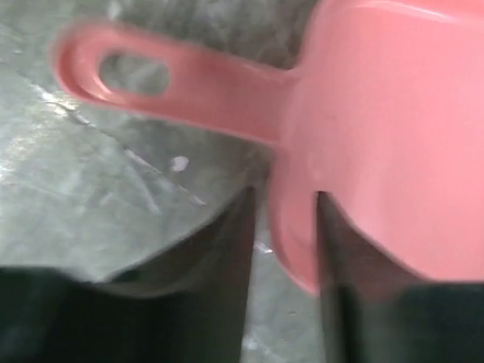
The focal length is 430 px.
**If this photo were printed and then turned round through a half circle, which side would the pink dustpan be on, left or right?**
Left

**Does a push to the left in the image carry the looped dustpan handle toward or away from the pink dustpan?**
Away from

